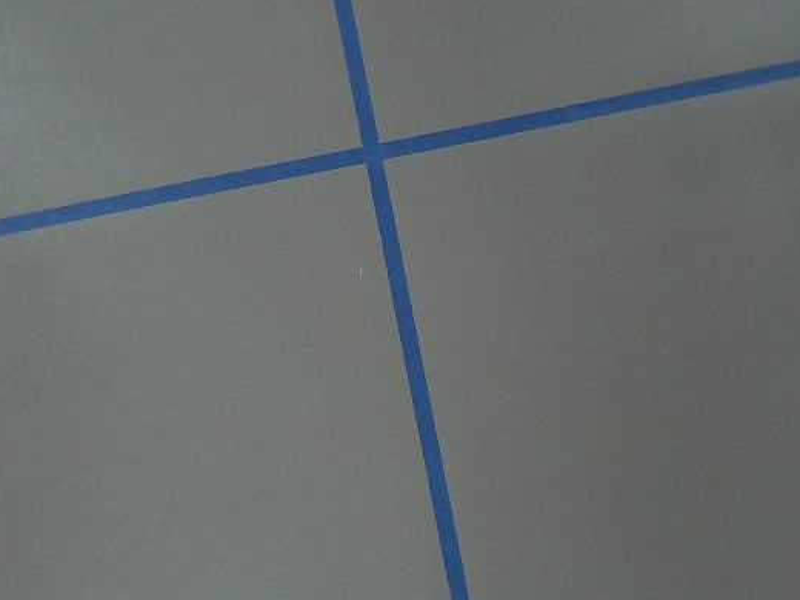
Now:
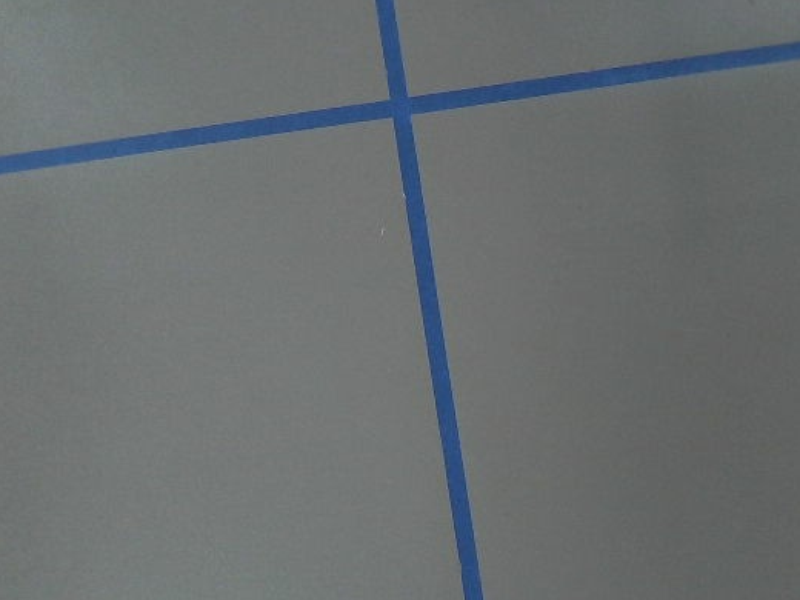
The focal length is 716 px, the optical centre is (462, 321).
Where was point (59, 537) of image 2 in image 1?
[63, 583]
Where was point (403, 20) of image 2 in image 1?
[372, 71]
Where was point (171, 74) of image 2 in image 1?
[154, 134]
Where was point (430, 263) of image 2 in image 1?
[408, 300]
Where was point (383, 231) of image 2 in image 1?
[362, 272]
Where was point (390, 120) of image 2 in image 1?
[363, 166]
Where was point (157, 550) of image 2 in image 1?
[158, 590]
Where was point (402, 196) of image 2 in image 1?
[378, 237]
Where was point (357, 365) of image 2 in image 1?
[343, 402]
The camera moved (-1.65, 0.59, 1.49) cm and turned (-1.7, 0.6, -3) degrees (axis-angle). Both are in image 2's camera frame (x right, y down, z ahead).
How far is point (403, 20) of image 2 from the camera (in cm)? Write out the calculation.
In image 1: (372, 71)
Lens distortion: small
With the camera's turn undone = (372, 71) rotated by (1.7, -0.6, 3) degrees = (377, 42)
Shift in x = 377 - 403 = -26 px
Pixels from centre = 377 - 462 = -85 px
Depth = (focal length · move right - pixels from centre · move ahead) / shift = (716 · (-1.65) - (-85) · 1.49) / (-26) = (-1181.4 - (-126.65)) / (-26) = -1054.75 / (-26) = 40.6 cm
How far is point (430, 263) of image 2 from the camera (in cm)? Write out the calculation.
In image 1: (408, 300)
Lens distortion: small
With the camera's turn undone = (408, 300) rotated by (1.7, -0.6, 3) degrees = (402, 276)
Shift in x = 402 - 430 = -28 px
Pixels from centre = 402 - 462 = -60 px
Depth = (focal length · move right - pixels from centre · move ahead) / shift = (716 · (-1.65) - (-60) · 1.49) / (-28) = (-1181.4 - (-89.4)) / (-28) = -1092 / (-28) = 39.0 cm
